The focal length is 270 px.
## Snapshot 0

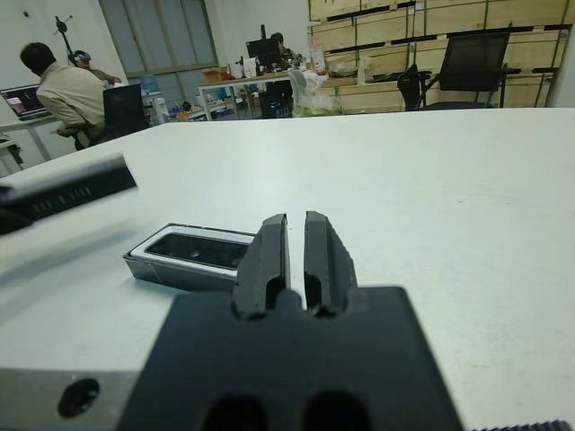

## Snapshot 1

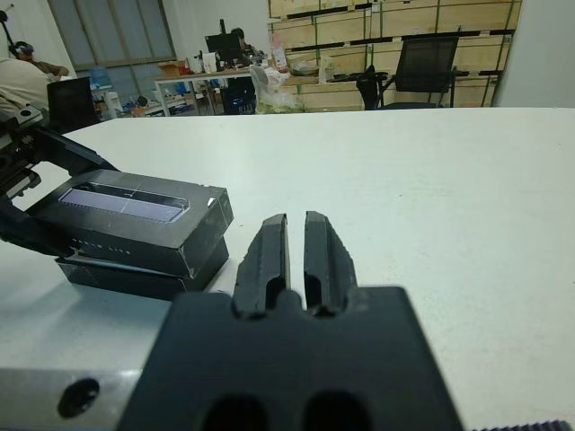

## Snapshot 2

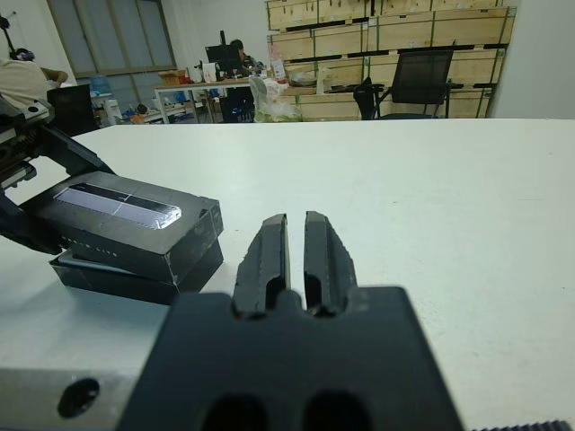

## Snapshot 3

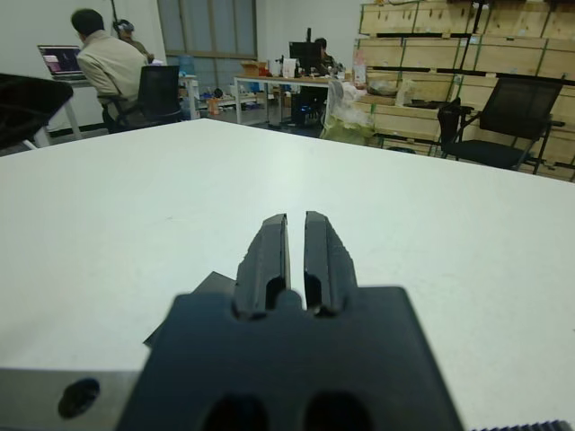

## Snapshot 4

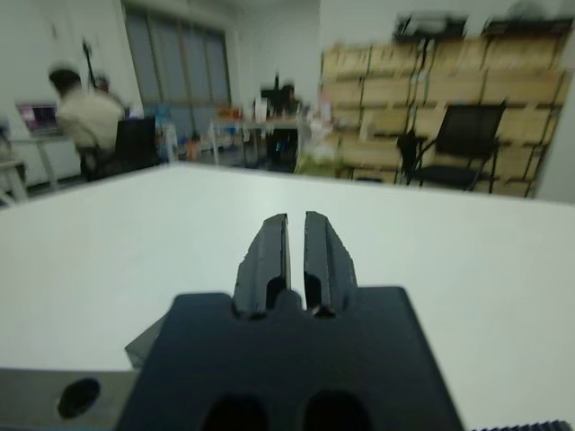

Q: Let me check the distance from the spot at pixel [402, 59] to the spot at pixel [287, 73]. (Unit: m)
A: 2.35 m
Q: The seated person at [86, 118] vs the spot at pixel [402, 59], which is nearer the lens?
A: the seated person at [86, 118]
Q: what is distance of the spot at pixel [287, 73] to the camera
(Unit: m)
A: 4.33 m
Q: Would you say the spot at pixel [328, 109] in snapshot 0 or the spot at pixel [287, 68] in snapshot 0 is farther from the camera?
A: the spot at pixel [287, 68] in snapshot 0
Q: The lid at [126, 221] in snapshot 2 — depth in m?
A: 0.15 m
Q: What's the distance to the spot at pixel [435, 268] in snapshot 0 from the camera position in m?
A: 0.18 m
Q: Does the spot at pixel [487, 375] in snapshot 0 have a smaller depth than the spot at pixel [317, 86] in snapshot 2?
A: yep
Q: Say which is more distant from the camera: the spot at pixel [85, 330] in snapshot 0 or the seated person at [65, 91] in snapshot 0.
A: the seated person at [65, 91] in snapshot 0
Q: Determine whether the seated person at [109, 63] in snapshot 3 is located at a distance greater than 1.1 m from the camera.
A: yep
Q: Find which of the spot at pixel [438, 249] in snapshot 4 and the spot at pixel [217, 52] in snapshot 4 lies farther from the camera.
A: the spot at pixel [217, 52] in snapshot 4
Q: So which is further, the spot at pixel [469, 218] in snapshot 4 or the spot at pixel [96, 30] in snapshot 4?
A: the spot at pixel [96, 30] in snapshot 4
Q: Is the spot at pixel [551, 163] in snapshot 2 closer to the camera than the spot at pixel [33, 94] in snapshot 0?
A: yep
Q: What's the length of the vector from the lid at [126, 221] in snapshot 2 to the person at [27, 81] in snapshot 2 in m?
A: 2.31 m
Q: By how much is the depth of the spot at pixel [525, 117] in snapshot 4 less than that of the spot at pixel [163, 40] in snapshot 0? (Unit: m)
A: 2.08 m
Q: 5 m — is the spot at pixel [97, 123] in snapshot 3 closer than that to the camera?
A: yep
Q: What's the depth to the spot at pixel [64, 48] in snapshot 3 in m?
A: 1.94 m
